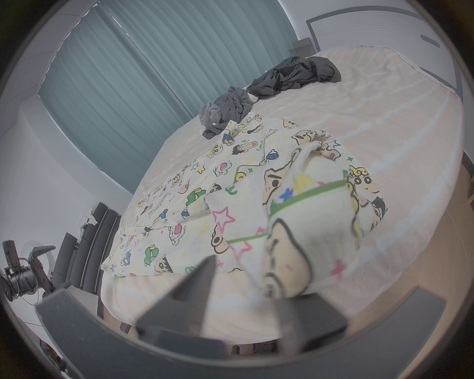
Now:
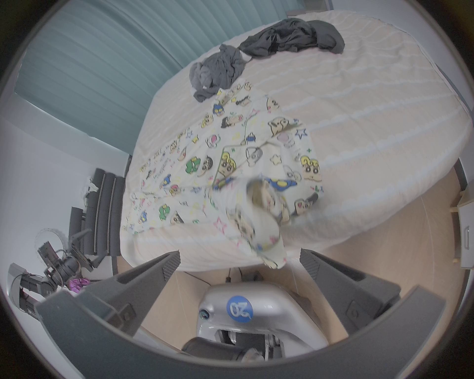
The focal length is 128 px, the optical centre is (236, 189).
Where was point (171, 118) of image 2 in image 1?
[178, 155]
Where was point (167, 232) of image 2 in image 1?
[150, 284]
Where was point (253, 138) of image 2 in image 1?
[276, 155]
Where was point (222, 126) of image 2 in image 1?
[233, 153]
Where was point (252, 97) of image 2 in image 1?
[266, 123]
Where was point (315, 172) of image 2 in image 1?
[368, 182]
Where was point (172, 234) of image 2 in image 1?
[156, 288]
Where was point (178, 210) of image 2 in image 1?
[168, 253]
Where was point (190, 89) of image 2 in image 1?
[199, 129]
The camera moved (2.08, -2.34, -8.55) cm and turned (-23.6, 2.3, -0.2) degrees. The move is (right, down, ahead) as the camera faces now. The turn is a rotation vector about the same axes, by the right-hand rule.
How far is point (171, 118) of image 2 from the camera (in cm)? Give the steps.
Same point in image 1: (178, 155)
Lens distortion: too large to triangulate
Depth ≈ 51.4 cm
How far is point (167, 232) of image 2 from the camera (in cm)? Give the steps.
Same point in image 1: (150, 284)
Lens distortion: too large to triangulate
Depth ≈ 30.0 cm
